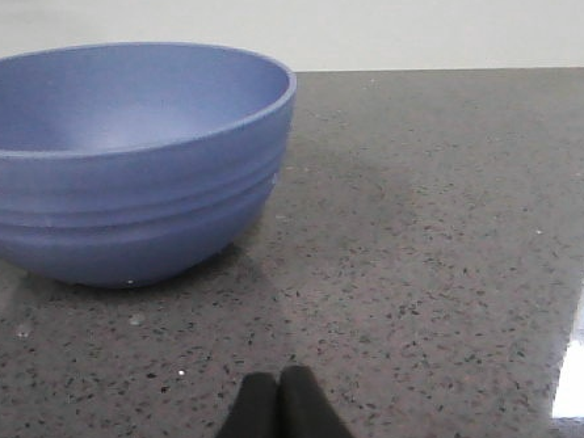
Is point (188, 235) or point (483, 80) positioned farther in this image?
point (483, 80)

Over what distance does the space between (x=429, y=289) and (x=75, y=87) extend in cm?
19.1

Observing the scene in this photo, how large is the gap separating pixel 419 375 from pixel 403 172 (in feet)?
0.560

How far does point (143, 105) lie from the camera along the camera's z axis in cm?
31.8

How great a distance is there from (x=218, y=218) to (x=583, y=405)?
0.132 metres

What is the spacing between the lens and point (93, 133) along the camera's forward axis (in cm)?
31.1

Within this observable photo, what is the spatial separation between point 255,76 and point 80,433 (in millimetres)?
175

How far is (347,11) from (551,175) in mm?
252

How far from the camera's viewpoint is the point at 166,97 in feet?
1.046

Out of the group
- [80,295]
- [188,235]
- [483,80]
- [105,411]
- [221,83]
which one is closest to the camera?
[105,411]

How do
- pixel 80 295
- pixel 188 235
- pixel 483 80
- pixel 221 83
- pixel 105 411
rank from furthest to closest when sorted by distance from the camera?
pixel 483 80
pixel 221 83
pixel 80 295
pixel 188 235
pixel 105 411

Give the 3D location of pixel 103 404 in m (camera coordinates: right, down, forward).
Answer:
(-0.060, 0.059, 0.200)

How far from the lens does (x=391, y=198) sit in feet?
1.088

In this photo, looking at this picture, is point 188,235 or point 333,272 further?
point 333,272

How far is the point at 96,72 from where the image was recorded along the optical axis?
1.035 ft

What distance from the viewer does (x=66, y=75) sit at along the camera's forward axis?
0.310m

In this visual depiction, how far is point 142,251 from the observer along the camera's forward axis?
21.6 centimetres

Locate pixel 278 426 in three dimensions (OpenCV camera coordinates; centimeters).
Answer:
(-0.2, 3.0, 9.1)

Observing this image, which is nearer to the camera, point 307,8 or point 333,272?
point 333,272

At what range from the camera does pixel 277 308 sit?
245mm

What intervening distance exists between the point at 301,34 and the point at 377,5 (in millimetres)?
66

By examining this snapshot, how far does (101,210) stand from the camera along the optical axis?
7.78 inches

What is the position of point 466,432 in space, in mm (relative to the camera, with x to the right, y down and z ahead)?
(52, 63, 190)
